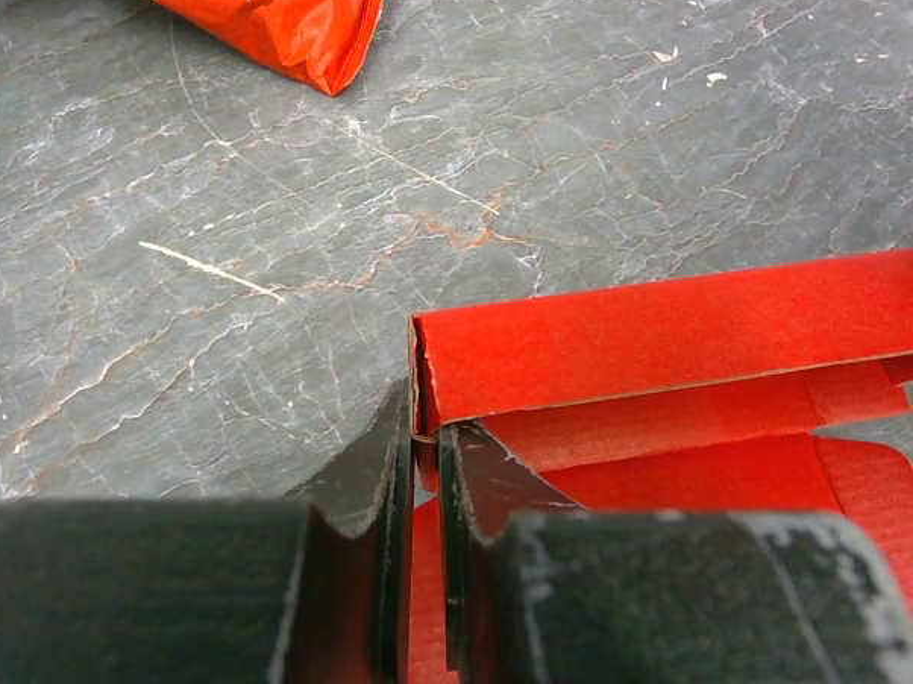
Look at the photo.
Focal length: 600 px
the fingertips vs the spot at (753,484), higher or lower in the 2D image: higher
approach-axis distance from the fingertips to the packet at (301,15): 188mm
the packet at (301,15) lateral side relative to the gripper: left
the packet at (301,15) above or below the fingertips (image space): above
